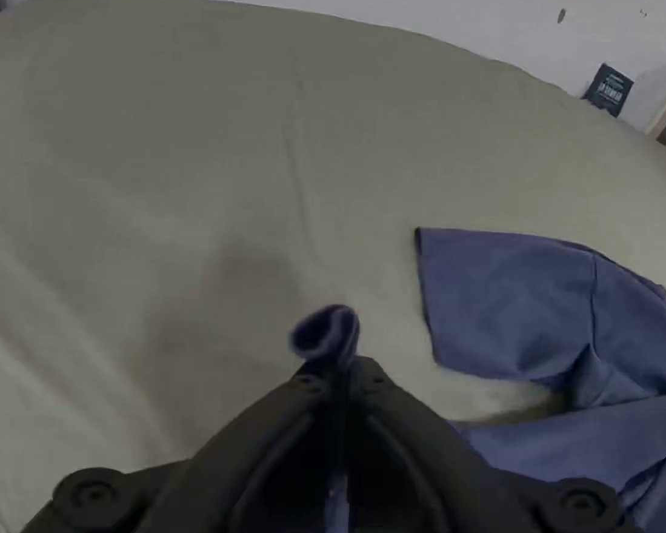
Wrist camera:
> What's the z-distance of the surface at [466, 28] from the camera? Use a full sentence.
From the lens, the surface at [466, 28] is about 26.0 inches away.
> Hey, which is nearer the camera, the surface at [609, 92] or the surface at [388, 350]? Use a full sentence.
For the surface at [609, 92] versus the surface at [388, 350], closer to the camera is the surface at [388, 350].
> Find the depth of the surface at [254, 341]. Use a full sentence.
The picture puts the surface at [254, 341] at a depth of 8.0 inches.
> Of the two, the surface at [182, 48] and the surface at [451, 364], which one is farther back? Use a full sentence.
Of the two, the surface at [182, 48] and the surface at [451, 364], the farther is the surface at [182, 48].
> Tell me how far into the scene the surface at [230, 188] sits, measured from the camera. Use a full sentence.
The z-distance from the camera to the surface at [230, 188] is 10.5 inches.
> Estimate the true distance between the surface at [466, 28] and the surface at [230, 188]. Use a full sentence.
Between the surface at [466, 28] and the surface at [230, 188], the distance is 30.2 inches.
